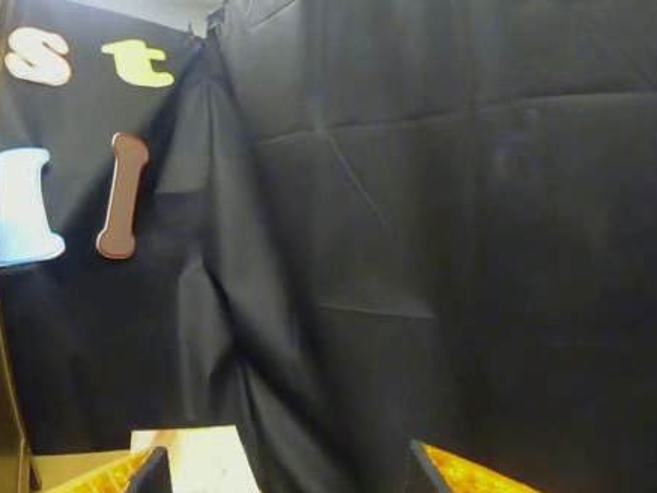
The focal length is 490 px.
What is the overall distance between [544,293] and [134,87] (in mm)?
1078

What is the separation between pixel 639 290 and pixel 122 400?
93.7 cm

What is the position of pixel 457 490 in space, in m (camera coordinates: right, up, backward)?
(0.037, -0.075, -0.112)

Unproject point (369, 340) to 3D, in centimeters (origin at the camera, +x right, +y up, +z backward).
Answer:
(7.6, -19.3, -85.5)

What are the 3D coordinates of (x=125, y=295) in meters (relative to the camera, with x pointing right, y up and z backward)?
(-0.431, -0.119, -0.954)

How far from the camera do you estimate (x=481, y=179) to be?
680mm

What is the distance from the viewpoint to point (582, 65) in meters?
0.55

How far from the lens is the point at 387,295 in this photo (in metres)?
0.82

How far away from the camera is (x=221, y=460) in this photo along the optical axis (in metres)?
0.60

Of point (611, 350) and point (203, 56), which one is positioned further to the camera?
point (203, 56)

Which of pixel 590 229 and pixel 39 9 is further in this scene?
pixel 39 9

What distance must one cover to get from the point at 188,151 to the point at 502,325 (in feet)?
3.02

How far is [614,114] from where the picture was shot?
521mm

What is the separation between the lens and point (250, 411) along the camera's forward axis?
1134 mm

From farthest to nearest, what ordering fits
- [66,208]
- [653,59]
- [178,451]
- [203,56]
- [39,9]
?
[203,56] > [39,9] > [66,208] > [178,451] > [653,59]

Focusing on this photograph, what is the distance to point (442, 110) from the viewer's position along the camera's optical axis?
0.73 metres

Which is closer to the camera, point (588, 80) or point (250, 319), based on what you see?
point (588, 80)

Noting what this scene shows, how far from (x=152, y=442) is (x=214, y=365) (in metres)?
0.48

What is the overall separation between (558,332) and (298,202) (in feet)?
1.99

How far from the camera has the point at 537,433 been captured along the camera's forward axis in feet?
2.00

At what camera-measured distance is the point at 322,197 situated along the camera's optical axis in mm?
947

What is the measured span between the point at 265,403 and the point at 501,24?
3.437 ft

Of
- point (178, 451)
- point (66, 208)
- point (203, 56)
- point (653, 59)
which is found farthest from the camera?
point (203, 56)
